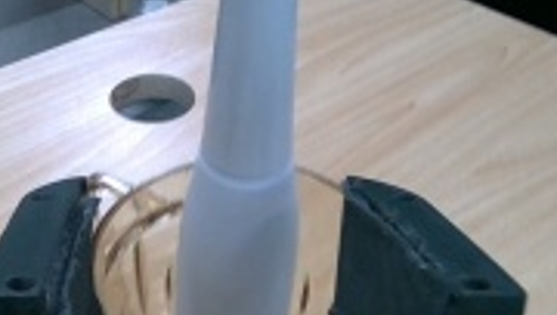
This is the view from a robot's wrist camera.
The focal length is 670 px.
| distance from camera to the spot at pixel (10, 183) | 12.5 inches. |
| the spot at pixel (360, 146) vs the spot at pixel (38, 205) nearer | The spot at pixel (38, 205). |
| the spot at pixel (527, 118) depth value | 16.0 inches. |
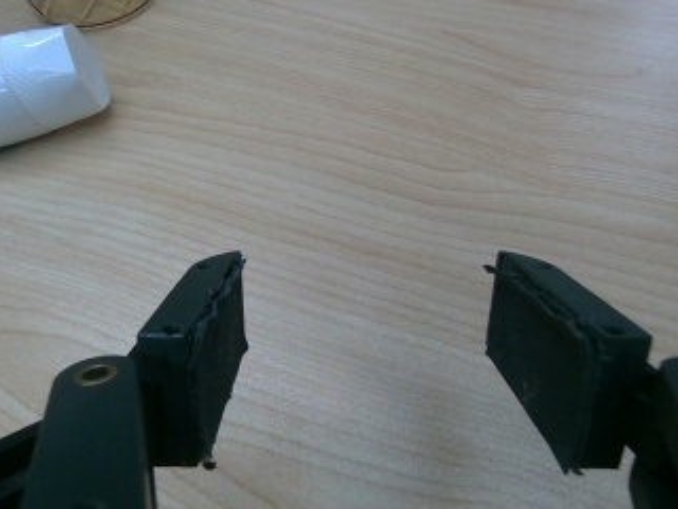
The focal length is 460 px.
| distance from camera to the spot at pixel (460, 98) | 8.3 inches. |
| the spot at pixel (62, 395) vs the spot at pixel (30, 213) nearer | The spot at pixel (62, 395). |
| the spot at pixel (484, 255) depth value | 6.5 inches. |
